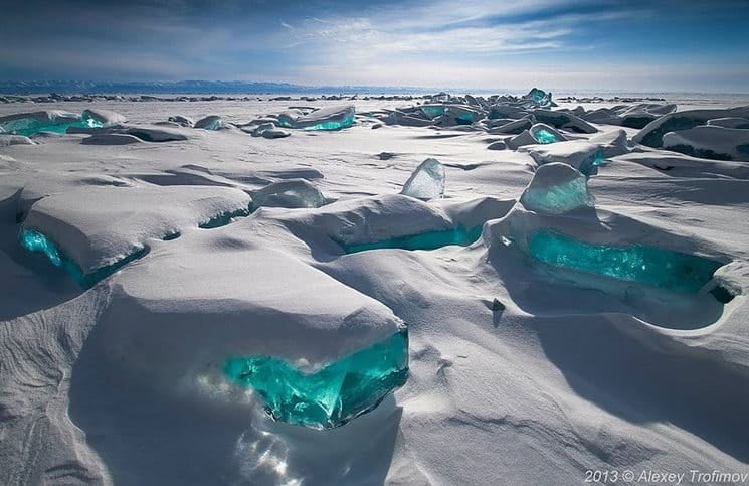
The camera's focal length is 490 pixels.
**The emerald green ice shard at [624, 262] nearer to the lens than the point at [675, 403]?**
no

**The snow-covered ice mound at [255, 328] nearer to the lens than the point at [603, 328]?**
yes

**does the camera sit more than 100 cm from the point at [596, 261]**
yes

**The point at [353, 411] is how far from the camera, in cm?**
142.8 cm from the camera.

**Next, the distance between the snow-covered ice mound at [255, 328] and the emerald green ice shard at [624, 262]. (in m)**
I get 1.684 m.

